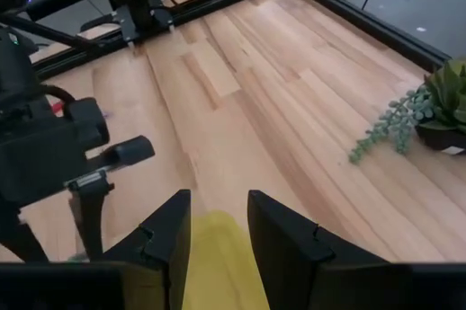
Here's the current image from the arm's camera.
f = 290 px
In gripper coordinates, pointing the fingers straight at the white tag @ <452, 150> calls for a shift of 284 mm to the right and 59 mm down.
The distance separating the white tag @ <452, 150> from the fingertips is 361 mm.
